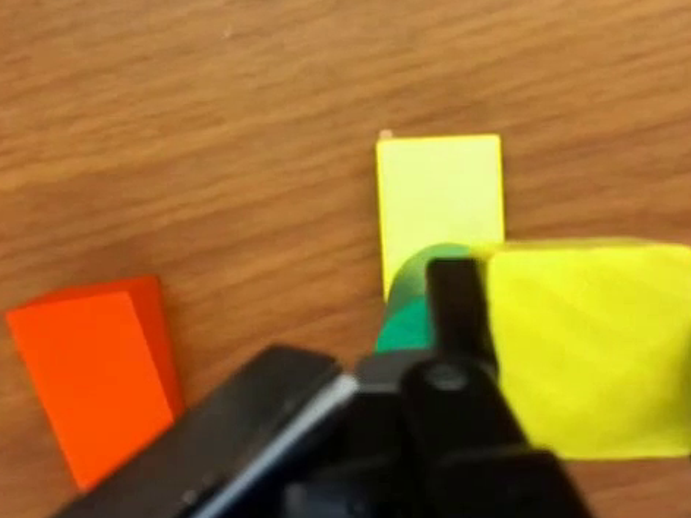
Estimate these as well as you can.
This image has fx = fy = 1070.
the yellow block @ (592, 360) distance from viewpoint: 0.157 m.
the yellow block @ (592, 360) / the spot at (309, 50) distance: 0.137 m.
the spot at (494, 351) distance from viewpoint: 0.143 m.
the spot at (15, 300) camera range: 0.287 m.
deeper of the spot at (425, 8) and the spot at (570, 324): The spot at (425, 8).
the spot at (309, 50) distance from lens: 0.267 m.
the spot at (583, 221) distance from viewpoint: 0.265 m.
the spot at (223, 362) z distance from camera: 0.283 m.
